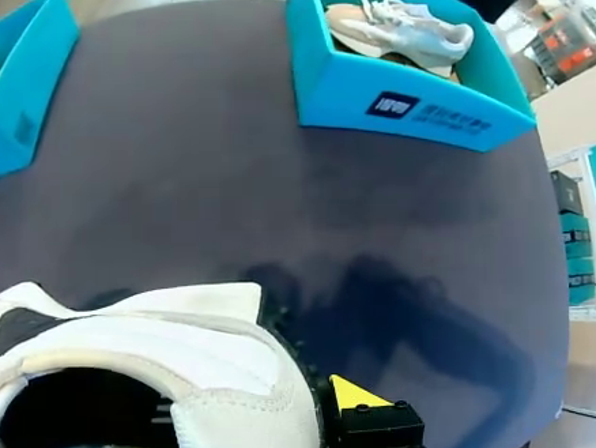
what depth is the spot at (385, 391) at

Looks like 12.5 in.

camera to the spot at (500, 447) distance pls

The spot at (500, 447) sits about 13.1 in away.

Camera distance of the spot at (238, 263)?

Estimated at 12.5 in.

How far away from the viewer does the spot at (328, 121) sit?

Its depth is about 14.6 in.

